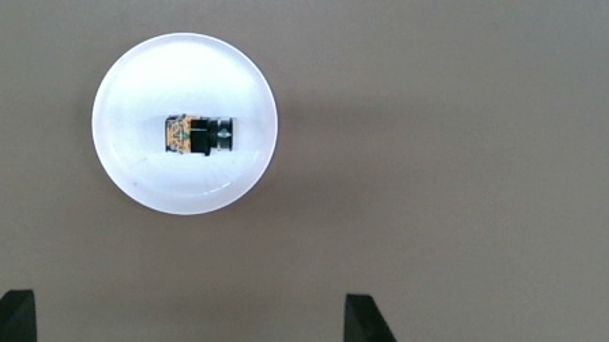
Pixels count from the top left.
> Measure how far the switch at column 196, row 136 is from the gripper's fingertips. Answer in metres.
about 0.357 m
